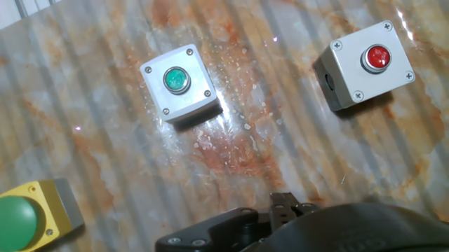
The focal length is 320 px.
i need the depth for the small red button at x=368, y=63
Round it.

Approximately 34cm.

Give me the width of the small green button at x=179, y=82, please. Round it.

About 3cm.

